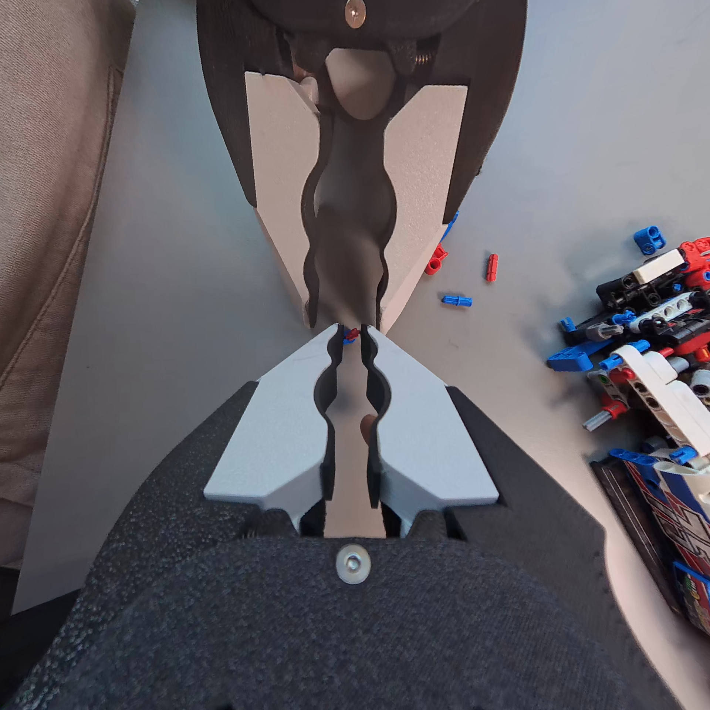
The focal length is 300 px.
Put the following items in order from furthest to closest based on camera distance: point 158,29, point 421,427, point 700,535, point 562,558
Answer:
point 158,29
point 700,535
point 421,427
point 562,558

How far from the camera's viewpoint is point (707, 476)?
5.09 inches

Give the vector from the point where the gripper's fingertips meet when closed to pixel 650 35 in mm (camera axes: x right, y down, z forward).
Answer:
(183, -184, 32)

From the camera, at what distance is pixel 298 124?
0.101m

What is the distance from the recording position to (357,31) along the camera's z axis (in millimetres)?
85

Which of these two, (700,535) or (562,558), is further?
(700,535)

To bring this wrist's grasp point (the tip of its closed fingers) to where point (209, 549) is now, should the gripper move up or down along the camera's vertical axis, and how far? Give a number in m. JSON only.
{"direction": "down", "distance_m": 0.050}

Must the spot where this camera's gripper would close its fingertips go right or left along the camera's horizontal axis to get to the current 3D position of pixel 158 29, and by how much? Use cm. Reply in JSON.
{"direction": "left", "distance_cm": 11.2}

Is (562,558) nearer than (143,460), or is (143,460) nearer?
(562,558)

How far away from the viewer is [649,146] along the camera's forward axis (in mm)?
182

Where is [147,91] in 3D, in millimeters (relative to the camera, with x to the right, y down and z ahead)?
(-116, -148, 167)

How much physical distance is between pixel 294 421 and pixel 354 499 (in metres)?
0.104

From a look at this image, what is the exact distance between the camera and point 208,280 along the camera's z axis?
16.5cm

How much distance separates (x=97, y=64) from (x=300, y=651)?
25.5cm

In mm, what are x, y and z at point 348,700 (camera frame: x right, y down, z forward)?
(-1, 43, 37)

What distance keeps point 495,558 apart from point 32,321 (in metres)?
0.223

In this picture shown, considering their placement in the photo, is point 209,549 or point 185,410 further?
point 185,410

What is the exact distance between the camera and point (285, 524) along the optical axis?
58 millimetres

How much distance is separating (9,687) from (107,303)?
0.585ft

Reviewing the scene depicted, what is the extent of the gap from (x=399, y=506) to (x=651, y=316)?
0.584 feet

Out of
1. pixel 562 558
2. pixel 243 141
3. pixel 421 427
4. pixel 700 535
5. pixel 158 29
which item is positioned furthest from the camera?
pixel 158 29

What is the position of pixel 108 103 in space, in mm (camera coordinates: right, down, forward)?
(-135, -138, 164)

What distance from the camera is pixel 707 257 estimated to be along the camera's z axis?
156mm

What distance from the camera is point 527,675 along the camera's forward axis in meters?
0.039

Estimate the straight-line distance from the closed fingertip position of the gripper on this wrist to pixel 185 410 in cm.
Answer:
10.3

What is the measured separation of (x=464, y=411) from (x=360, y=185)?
0.478 feet

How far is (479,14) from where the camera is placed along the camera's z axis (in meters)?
0.082
